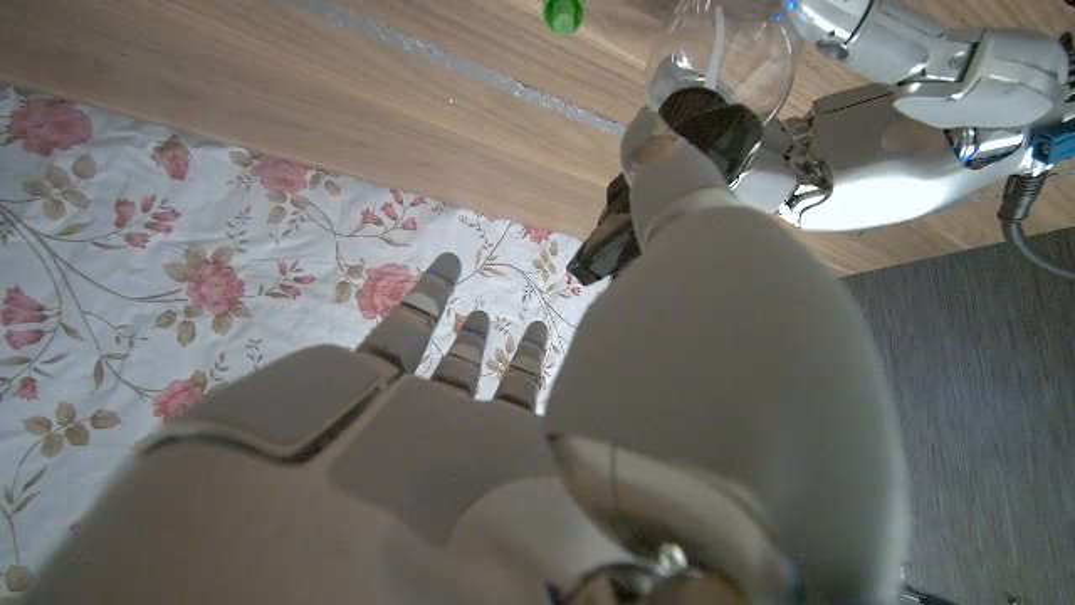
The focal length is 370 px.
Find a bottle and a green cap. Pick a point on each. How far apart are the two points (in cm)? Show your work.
Bottle: at (726, 49), depth ≈ 20.3 cm
Green cap: at (561, 26), depth ≈ 15.9 cm
Gap in the image plane ≈ 9.4 cm
Depth gap = 20.3 - 15.9 = 4.4 cm
Total distance = √(gap in the image plane² + depth gap²) = √(9.4² + 4.4²) = 10.4 cm
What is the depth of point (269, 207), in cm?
48.3
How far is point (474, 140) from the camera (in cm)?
43.0
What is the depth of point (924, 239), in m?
0.622
